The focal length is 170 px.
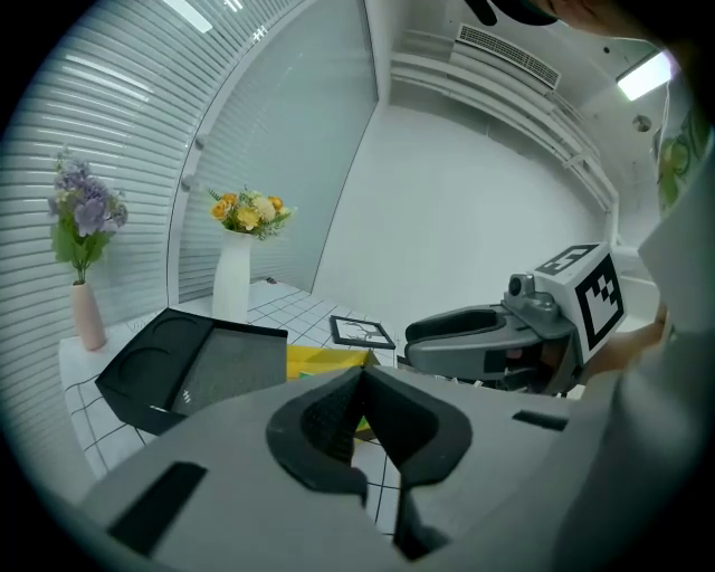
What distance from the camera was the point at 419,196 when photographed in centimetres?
117.8

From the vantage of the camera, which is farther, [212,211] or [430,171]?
[430,171]

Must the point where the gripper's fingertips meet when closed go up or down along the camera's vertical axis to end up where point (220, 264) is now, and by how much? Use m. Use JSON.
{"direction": "up", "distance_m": 0.103}

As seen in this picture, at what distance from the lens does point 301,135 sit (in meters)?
0.585

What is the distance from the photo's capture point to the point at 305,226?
0.972 metres

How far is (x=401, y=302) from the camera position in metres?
1.318

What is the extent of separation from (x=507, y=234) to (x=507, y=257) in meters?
0.197

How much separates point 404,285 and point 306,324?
95.2cm

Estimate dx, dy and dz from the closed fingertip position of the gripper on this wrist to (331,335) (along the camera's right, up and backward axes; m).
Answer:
(-0.090, -0.100, -0.390)

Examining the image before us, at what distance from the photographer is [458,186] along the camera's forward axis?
3.669 ft

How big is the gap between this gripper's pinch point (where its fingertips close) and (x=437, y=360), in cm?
5.3

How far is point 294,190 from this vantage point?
0.734 meters

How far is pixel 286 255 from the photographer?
891 mm

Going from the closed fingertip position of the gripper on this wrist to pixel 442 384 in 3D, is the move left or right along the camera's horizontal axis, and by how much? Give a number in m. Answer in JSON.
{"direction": "right", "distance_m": 0.034}

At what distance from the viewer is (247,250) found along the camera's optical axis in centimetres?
35.8

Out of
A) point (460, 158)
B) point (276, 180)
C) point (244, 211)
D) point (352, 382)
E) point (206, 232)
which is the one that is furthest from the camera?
point (460, 158)

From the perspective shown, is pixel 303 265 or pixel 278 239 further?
pixel 303 265

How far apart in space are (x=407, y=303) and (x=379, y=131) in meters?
1.509

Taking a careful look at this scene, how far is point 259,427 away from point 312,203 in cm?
107.8

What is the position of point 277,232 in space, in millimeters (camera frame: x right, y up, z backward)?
(-225, 147, -436)

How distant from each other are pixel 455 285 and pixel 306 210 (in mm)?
1193

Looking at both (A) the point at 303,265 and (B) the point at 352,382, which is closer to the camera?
(B) the point at 352,382

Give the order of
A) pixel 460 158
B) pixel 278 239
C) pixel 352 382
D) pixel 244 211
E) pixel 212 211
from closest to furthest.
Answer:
1. pixel 352 382
2. pixel 212 211
3. pixel 244 211
4. pixel 278 239
5. pixel 460 158

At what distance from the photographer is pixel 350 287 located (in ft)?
4.517

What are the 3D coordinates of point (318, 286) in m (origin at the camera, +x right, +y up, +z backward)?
(-0.338, -0.009, -1.431)

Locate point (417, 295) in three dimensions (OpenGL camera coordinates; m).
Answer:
(0.466, -0.079, -1.290)

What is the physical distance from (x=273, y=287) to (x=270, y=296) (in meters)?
0.096
